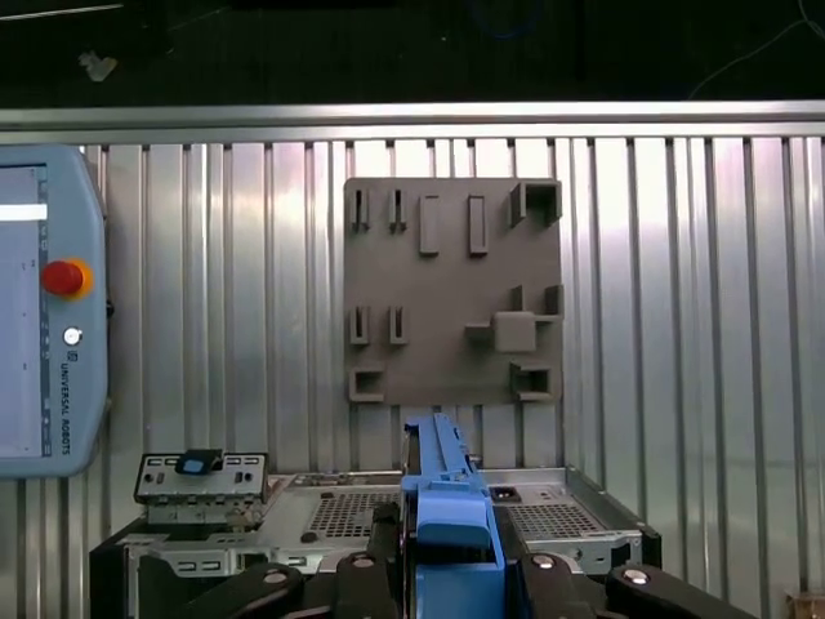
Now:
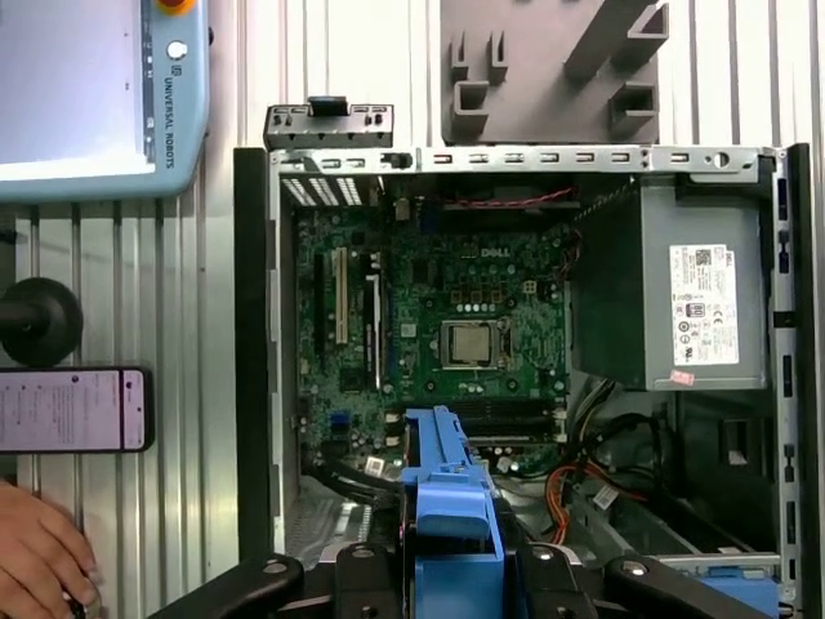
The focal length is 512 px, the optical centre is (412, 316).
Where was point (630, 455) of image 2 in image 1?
out of view
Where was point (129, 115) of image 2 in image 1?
[27, 394]
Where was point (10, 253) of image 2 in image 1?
out of view
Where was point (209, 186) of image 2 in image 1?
[114, 447]
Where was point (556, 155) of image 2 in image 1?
hidden
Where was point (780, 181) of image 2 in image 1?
hidden
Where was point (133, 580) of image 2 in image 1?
out of view
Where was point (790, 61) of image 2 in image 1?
[692, 316]
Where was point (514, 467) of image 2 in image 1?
out of view
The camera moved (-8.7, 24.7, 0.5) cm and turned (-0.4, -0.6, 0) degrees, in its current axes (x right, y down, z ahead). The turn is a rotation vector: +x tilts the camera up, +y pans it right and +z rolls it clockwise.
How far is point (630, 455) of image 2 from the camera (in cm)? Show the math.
Same point in image 1: out of view, so can't triangulate
Depth by eye ≈ 47.4 cm
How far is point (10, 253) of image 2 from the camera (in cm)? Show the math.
Same point in image 1: out of view, so can't triangulate
Depth by eye ≈ 48.1 cm
